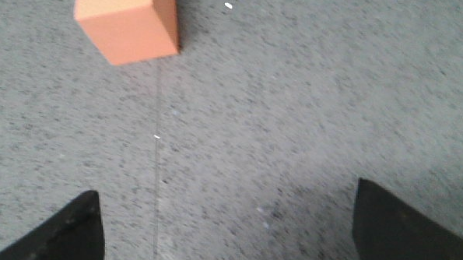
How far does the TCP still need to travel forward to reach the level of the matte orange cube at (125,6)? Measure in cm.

18.9 cm

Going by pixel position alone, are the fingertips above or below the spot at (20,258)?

above

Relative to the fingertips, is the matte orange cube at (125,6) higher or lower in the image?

higher

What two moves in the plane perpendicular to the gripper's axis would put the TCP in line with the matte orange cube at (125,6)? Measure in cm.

left 7.3 cm / up 4.2 cm

